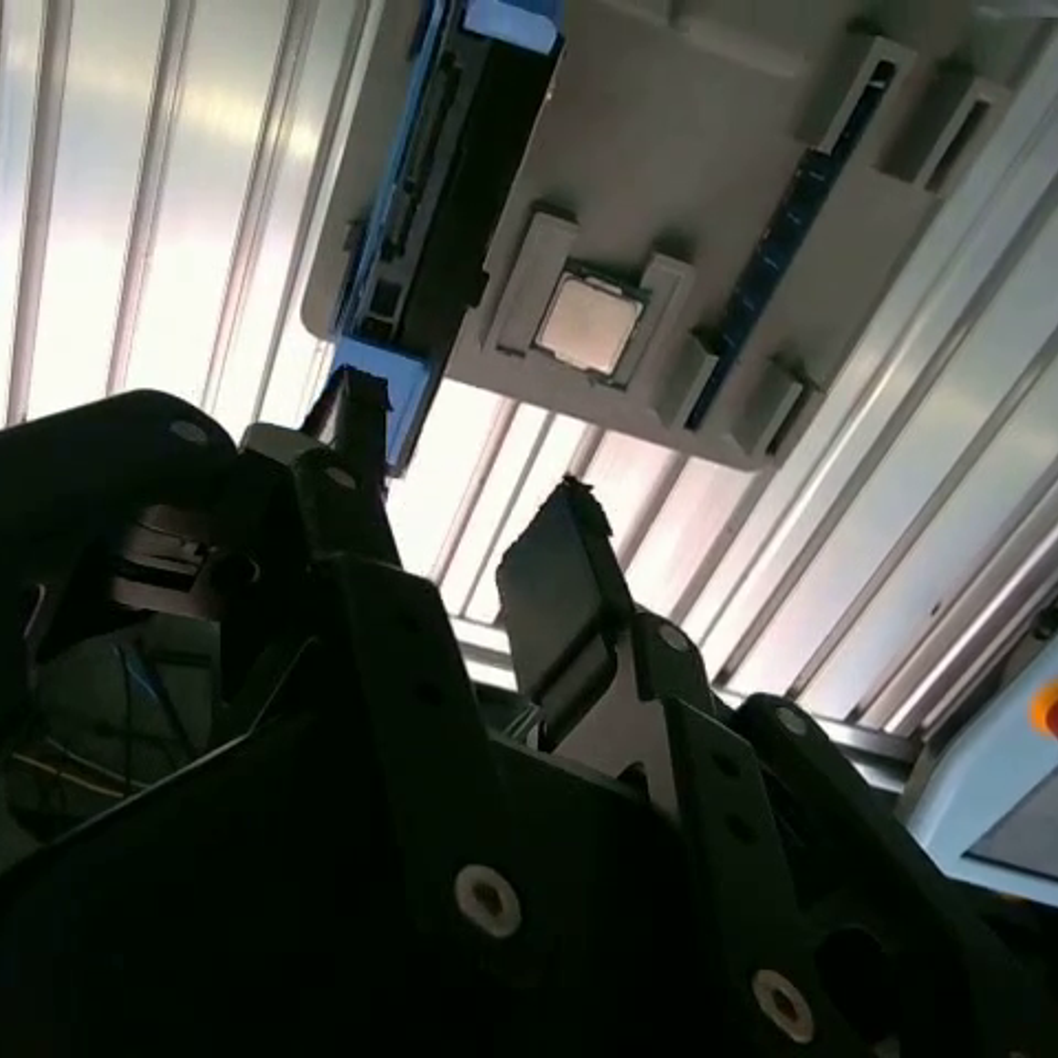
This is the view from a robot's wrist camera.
- Grasp planning: width of the chip at [594, 320]?
- 3.3 centimetres
- Which has the larger depth value, the chip at [594, 320] or the disk at [439, 199]?
- The chip
